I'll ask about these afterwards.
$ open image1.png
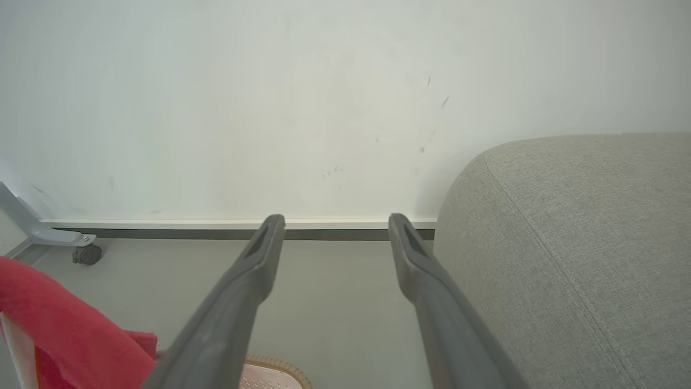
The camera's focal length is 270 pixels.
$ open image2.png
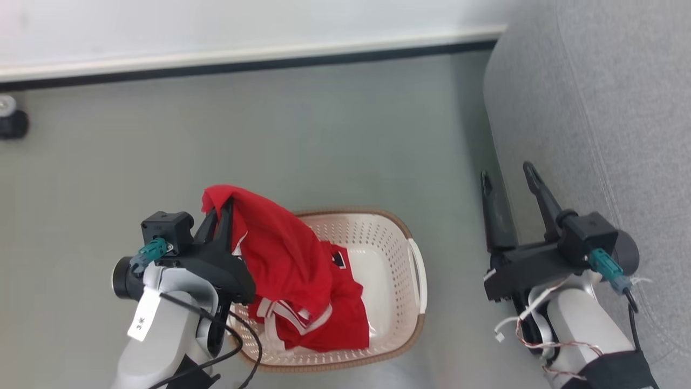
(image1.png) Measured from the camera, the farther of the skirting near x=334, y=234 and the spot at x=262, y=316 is the skirting near x=334, y=234.
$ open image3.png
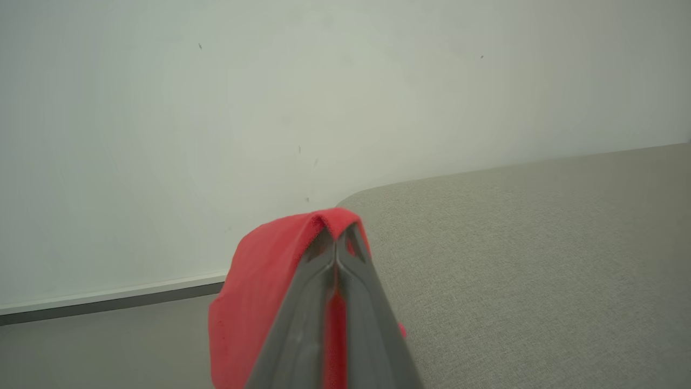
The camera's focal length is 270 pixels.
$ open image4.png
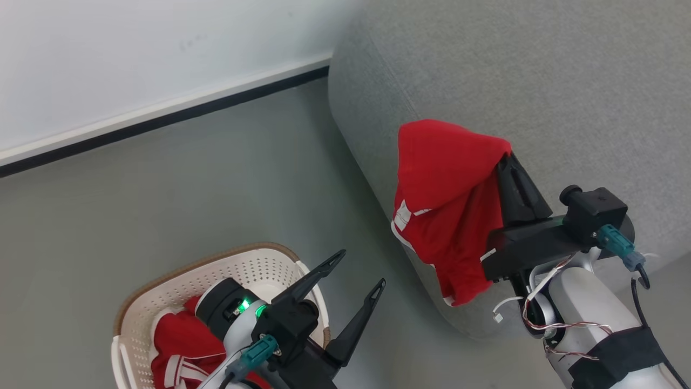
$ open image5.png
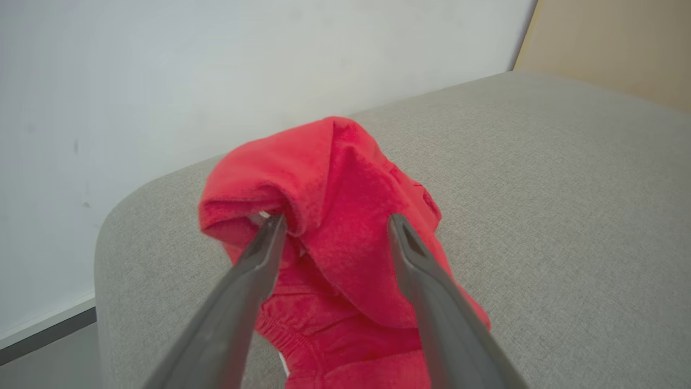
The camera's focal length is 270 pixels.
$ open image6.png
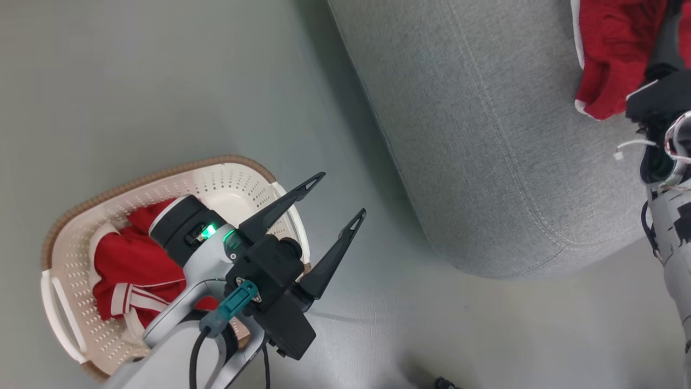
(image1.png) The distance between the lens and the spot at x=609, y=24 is 14 inches.
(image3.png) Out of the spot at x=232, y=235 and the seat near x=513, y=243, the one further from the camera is the spot at x=232, y=235.
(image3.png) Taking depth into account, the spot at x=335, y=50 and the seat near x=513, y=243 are 17 inches apart.
